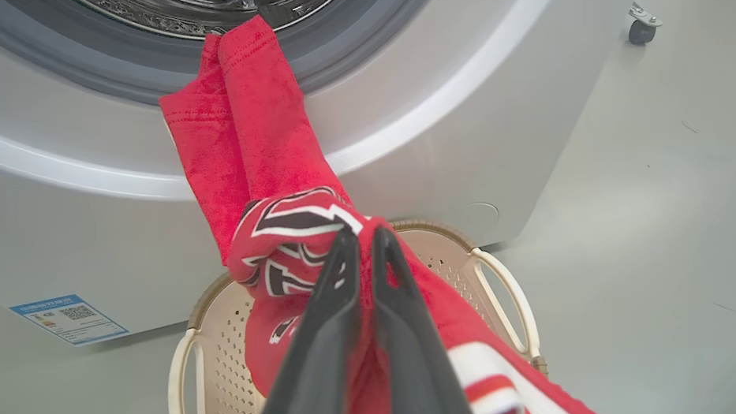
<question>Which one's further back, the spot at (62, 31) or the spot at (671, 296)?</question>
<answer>That would be the spot at (671, 296).</answer>
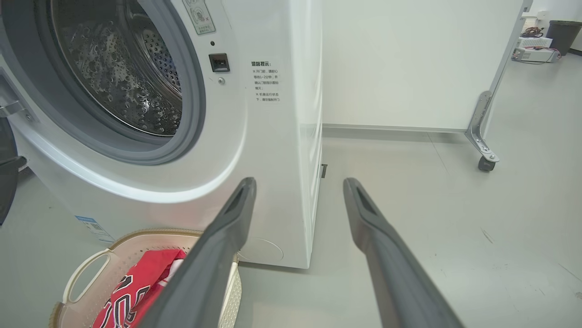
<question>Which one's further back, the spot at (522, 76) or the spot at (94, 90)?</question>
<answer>That would be the spot at (522, 76).</answer>
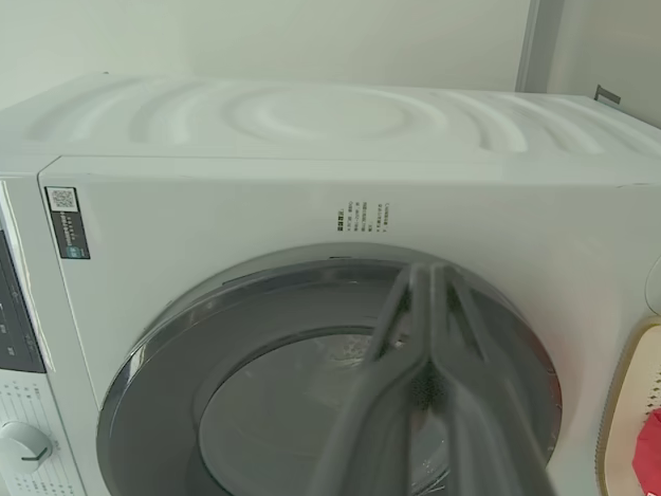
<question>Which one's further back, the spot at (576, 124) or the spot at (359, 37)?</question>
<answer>That would be the spot at (359, 37).</answer>
